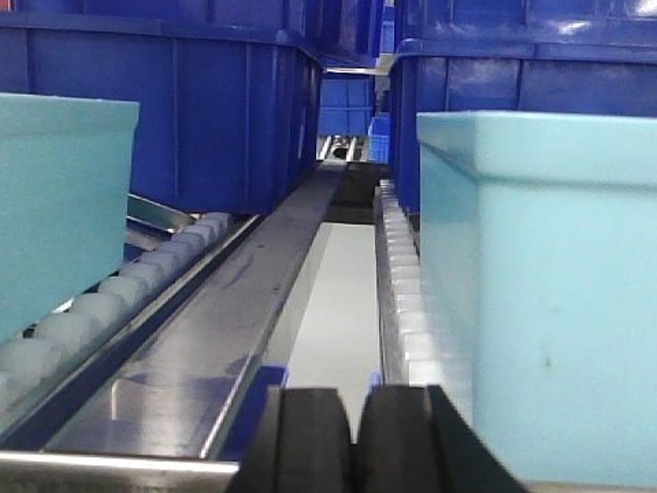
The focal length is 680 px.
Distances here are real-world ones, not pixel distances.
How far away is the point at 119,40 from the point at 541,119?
0.506 metres

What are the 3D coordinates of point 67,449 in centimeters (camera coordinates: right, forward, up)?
(-8.4, 22.1, -6.5)

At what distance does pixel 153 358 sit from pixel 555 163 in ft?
0.647

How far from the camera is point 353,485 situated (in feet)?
0.291

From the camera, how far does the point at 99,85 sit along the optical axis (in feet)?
1.907

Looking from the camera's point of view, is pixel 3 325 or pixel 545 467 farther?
pixel 3 325

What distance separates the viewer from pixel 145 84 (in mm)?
584

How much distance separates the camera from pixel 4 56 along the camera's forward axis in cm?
61.2

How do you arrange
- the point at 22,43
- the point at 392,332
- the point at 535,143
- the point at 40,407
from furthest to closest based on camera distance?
1. the point at 22,43
2. the point at 392,332
3. the point at 40,407
4. the point at 535,143

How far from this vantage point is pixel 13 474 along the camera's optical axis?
0.178 m

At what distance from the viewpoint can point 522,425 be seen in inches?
8.19

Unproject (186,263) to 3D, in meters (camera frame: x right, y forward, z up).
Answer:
(-0.100, 0.485, -0.012)

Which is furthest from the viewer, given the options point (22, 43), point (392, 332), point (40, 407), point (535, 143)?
point (22, 43)

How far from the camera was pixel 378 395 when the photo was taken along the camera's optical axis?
109 mm

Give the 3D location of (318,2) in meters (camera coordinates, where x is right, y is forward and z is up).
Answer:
(-0.011, 0.719, 0.258)

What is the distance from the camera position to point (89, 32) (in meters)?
0.597

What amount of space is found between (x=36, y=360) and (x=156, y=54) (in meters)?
0.365

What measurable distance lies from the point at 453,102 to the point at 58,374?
1.350ft

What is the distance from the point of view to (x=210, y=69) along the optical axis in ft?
1.949

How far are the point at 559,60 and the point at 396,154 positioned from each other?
191 millimetres

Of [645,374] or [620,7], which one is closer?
[645,374]

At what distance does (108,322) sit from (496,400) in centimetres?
21.2
